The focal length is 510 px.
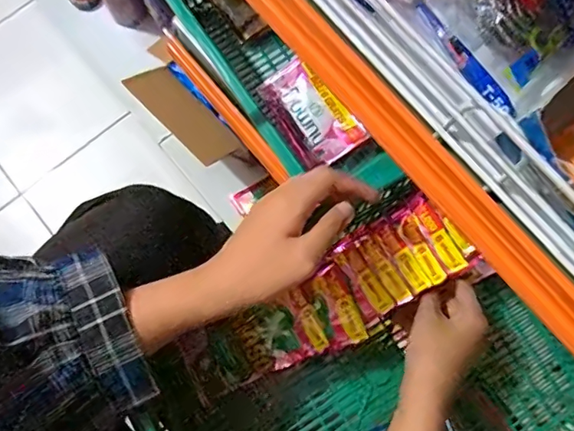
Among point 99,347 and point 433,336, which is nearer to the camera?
point 99,347

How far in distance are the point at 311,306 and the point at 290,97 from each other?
8.76 inches

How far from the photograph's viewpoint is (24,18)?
1654 mm

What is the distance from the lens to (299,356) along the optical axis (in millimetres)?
438

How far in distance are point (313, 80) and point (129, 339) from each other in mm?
321

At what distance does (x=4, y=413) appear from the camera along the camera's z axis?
0.303 meters

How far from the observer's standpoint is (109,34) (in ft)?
6.054

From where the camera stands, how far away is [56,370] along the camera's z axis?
31.1 centimetres

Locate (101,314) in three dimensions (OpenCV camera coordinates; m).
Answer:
(-0.120, 0.064, 0.327)

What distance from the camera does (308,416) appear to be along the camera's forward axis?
1.527 feet

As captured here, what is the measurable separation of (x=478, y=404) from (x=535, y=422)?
5.3cm

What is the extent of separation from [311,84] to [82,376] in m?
0.346

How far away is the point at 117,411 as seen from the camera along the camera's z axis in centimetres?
34.1

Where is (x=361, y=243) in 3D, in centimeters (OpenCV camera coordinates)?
(6.5, 2.4, 44.4)

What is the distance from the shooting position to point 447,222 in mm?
446

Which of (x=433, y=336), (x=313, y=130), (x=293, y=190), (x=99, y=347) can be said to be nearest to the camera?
(x=99, y=347)

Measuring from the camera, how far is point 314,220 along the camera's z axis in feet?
1.168

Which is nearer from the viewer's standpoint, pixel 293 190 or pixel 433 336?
pixel 293 190

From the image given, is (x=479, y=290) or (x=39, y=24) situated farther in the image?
(x=39, y=24)

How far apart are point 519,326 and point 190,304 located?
0.339 m

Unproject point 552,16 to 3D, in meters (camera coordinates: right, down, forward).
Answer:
(0.141, -0.106, 0.269)

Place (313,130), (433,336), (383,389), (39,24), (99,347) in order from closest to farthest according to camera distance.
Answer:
(99,347) < (433,336) < (383,389) < (313,130) < (39,24)

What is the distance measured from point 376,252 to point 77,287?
243 millimetres
